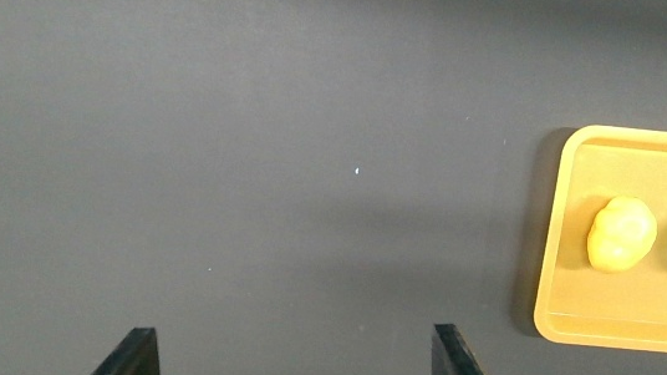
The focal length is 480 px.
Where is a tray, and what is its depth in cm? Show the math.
Location: (662, 304)
Endpoints: (626, 348), (646, 130)
Size in pixels = sqrt((646 - 626)^2 + (348 - 130)^2) = 219 px
Real size ≈ 27.0 cm
Depth = focal length * real size / size in pixels = 480 * 27.0 / 219 = 59.2 cm
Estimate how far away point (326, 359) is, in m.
0.621
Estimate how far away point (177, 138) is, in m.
0.576
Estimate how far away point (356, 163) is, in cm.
57.9
